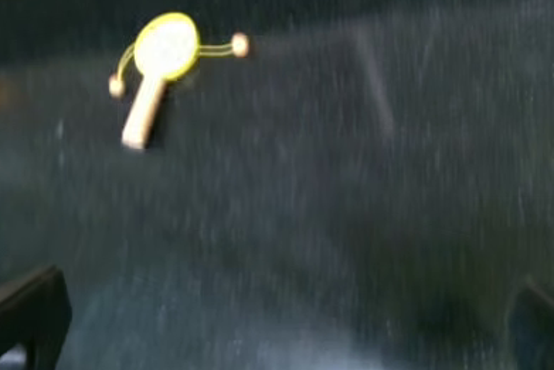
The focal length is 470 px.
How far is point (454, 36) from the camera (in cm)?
28.8
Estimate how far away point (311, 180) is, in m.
0.28
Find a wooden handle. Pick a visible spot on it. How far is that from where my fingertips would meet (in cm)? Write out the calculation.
Where the fingertips would meet: pixel (289, 279), depth: about 9.9 cm
Wooden handle: pixel (140, 118), depth: about 31.8 cm
Forward = object depth - fingertip depth = 31.8 - 9.9 = 21.9 cm
Right of the fingertips: about -10.1 cm
Down from the fingertips: about -4.3 cm
Total distance = sqrt(forward^2 + right^2 + down^2) = sqrt(21.9^2 + (-10.1)^2 + (-4.3)^2) = 24.5 cm
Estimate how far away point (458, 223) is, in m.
0.25
